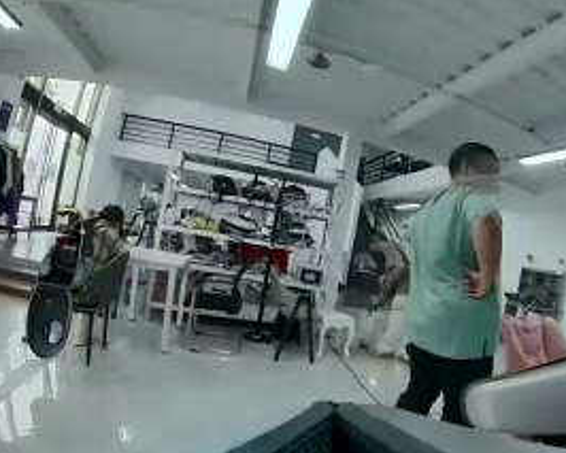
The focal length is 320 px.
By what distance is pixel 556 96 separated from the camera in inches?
91.71

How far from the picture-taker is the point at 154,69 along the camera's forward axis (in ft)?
12.666

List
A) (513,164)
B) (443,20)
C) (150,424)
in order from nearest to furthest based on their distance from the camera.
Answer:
1. (150,424)
2. (443,20)
3. (513,164)

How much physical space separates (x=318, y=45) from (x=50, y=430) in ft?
11.191

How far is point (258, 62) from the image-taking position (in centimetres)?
334.1

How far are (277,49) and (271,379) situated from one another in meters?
2.586

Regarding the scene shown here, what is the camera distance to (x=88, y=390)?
174.0 centimetres

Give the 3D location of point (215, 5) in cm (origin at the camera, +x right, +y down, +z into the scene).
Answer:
(-60.5, -186.3, 245.2)

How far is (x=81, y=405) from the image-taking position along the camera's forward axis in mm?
1569

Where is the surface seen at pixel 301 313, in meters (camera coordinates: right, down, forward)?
(0.166, 0.853, 3.069)

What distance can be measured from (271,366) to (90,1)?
143.29 inches

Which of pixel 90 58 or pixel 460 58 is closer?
pixel 460 58

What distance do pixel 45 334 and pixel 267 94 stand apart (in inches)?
139.39

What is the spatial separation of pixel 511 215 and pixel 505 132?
2.278 metres

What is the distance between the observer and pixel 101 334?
2646 millimetres

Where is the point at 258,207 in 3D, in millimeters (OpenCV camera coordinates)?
(-274, -214, 3589)

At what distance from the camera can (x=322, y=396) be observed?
2.191m

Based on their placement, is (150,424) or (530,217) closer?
(150,424)

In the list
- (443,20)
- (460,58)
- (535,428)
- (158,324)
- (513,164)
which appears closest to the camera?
(535,428)

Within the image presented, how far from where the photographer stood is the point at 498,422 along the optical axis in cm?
11.0

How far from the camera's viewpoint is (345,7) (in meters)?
2.187

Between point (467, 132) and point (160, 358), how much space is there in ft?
14.141

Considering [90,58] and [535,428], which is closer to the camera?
[535,428]
